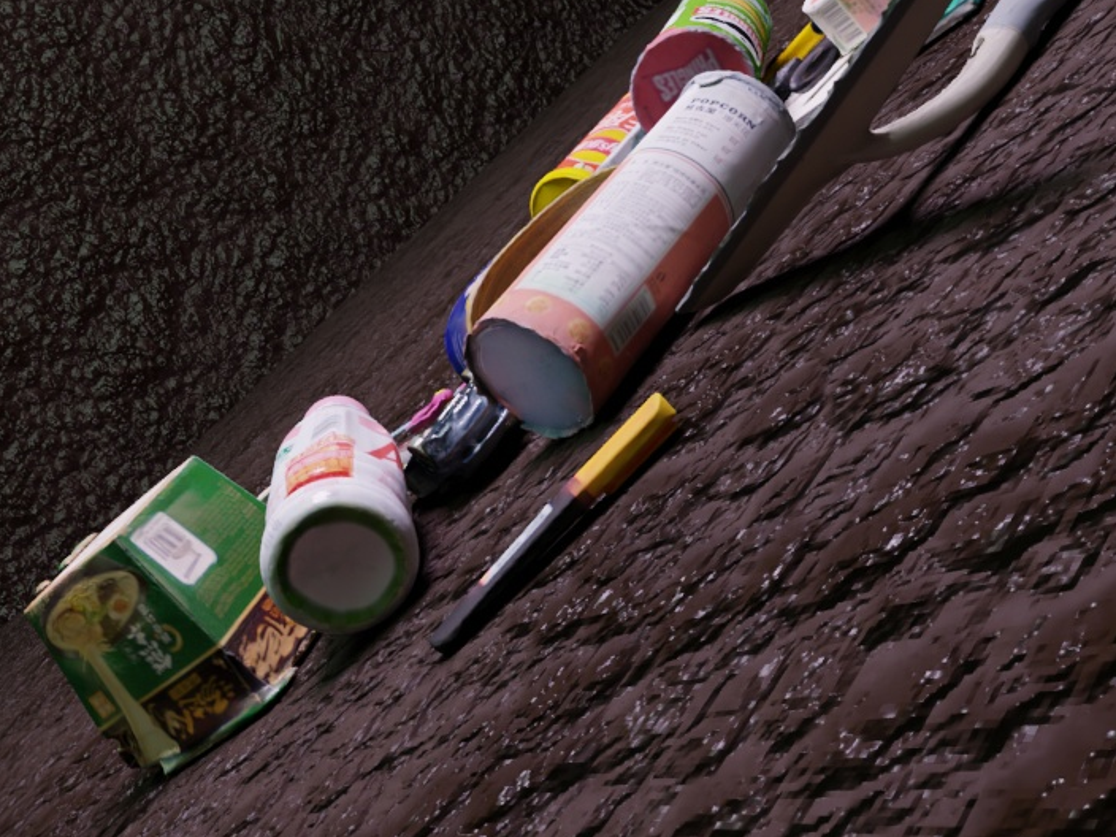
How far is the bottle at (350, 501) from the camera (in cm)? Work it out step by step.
Opposite edges: (339, 395), (339, 635)
True size parallel to the image plane ≈ 11.6 cm
Size in pixels = 635 − 395 = 240 px
Focal length ≈ 1450 px
Distance = focal length × true size / size in pixels = 1450 × 11.6 / 240 = 70.1 cm
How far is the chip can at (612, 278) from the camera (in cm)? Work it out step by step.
Opposite edges: (776, 97), (502, 405)
True size parallel to the image plane ≈ 20.0 cm
Size in pixels = √((776 − 502)² + (405 − 97)²) = 412 px
Distance = focal length × true size / size in pixels = 1450 × 20.0 / 412 = 70.4 cm
